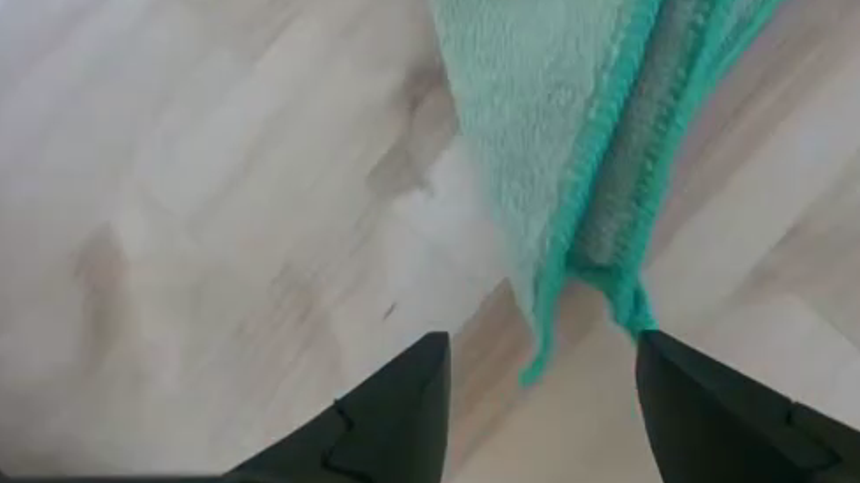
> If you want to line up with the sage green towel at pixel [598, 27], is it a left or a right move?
Easy: right.
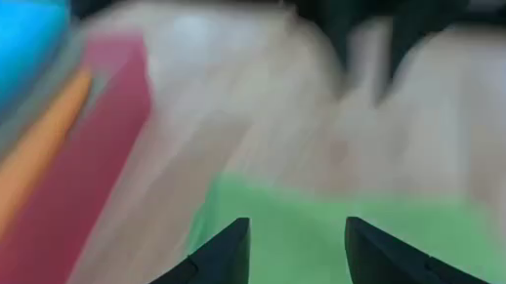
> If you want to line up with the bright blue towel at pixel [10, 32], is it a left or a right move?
Easy: left.
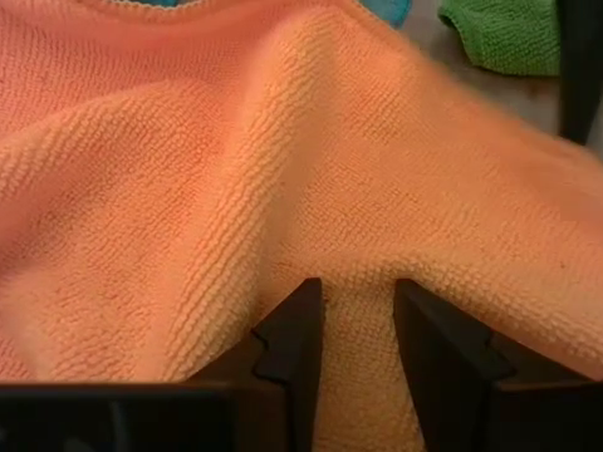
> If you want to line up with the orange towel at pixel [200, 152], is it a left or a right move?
Easy: left.
